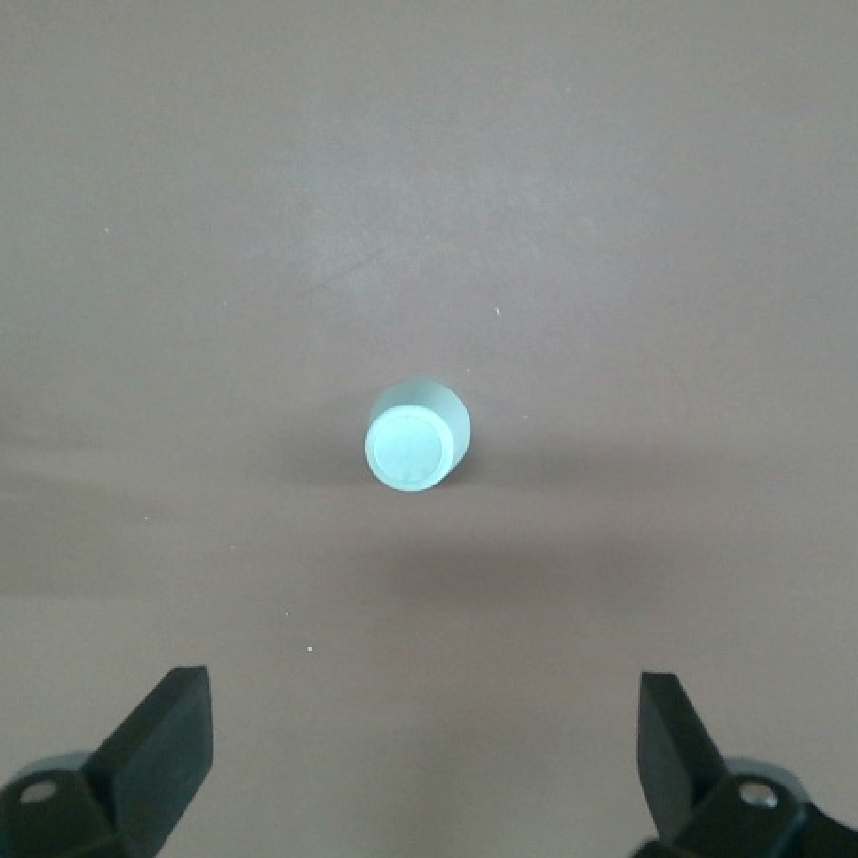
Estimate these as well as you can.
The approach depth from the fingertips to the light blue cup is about 0.296m.
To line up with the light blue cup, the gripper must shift left.
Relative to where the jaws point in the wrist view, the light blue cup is 0.022m up.
